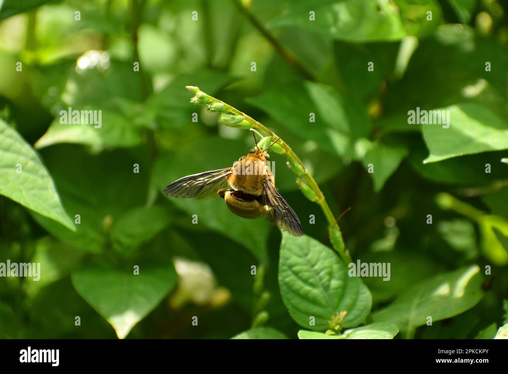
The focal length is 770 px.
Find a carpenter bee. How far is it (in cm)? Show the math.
Location: (242, 189)
Edges: (175, 180), (297, 216)
Apparent span = √((297 − 175)² + (216 − 180)²) = 127 px
Physical span ≈ 3.2 cm
Depth = focal length × physical span ÷ apparent span = 770 × 3.2 ÷ 127 = 19.4 cm
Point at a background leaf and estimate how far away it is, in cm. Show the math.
Location: (434, 299)
Edges: (375, 321), (481, 280)
Apparent span = √((481 − 375)² + (321 − 280)²) = 114 px
Physical span ≈ 3.0 cm
Depth = focal length × physical span ÷ apparent span = 770 × 3.0 ÷ 114 = 20.3 cm
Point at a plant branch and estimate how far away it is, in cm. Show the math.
Location: (291, 162)
Edges: (192, 86), (351, 261)
Apparent span = √((351 − 192)² + (261 − 86)²) = 236 px
Physical span ≈ 5.4 cm
Depth = focal length × physical span ÷ apparent span = 770 × 5.4 ÷ 236 = 17.6 cm
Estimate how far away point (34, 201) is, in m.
0.187
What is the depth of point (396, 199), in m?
0.266
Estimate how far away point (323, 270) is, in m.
0.190
